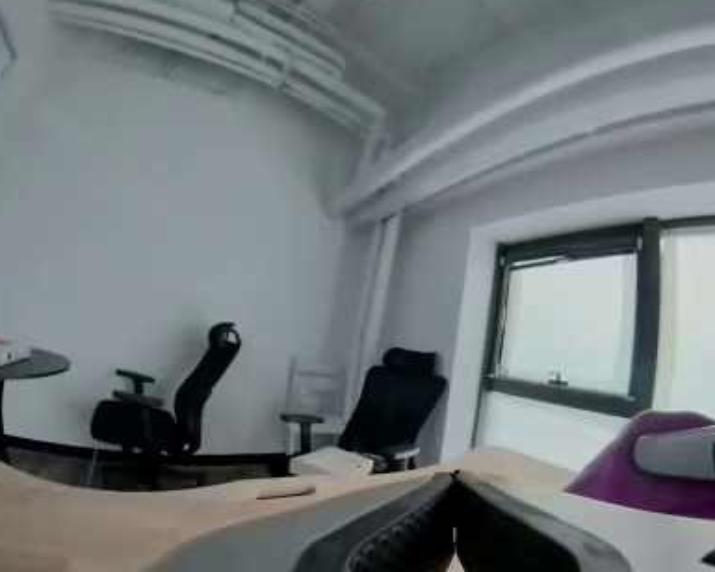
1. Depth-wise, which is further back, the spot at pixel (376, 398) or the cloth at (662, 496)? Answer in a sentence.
Of the spot at pixel (376, 398) and the cloth at (662, 496), the camera is farther from the spot at pixel (376, 398).
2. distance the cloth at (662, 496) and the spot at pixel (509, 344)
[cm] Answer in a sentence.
The real-world distance between the cloth at (662, 496) and the spot at pixel (509, 344) is approximately 155.5 centimeters.
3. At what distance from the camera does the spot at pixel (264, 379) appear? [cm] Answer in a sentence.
Relative to the camera, the spot at pixel (264, 379) sits at a depth of 194.0 centimeters.
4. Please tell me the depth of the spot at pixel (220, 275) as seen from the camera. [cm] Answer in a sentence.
Along the camera's viewing axis, the spot at pixel (220, 275) is 190.9 centimeters out.
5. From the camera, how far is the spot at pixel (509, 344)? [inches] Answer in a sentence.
Relative to the camera, the spot at pixel (509, 344) sits at a depth of 56.4 inches.
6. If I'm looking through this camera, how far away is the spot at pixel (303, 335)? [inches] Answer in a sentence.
The z-distance from the camera to the spot at pixel (303, 335) is 82.9 inches.
